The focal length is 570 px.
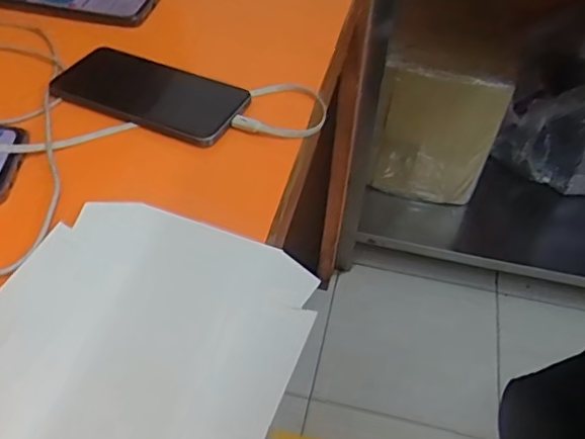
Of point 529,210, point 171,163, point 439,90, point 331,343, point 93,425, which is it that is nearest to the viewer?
point 93,425

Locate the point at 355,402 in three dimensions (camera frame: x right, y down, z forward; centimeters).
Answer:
(12.9, 37.2, 116.5)

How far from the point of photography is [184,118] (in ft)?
1.64

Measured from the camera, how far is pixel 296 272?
14.28 inches

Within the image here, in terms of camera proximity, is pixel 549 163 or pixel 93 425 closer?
pixel 93 425

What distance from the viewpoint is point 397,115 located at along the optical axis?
1.21 m

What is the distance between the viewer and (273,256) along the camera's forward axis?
370mm

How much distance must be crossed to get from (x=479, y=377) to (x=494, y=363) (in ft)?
0.16

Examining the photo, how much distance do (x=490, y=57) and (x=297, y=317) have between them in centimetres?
113.4

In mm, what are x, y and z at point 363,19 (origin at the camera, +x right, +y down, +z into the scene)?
(106, -296, 846)

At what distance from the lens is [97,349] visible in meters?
0.32

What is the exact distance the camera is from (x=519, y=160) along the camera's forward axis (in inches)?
53.01

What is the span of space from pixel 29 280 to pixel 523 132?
3.947 ft

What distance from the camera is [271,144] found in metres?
0.46

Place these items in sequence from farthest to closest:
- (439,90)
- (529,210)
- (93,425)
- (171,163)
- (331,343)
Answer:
(529,210)
(331,343)
(439,90)
(171,163)
(93,425)

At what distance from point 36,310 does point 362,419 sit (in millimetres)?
921

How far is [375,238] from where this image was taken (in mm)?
1322

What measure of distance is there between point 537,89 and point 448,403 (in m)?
0.78

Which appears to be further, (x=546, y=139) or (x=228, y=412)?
(x=546, y=139)

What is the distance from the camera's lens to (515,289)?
1.33m

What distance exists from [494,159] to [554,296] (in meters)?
0.35

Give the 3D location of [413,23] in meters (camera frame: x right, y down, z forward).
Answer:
(0.300, -0.485, 1.417)

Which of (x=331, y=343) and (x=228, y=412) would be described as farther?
(x=331, y=343)
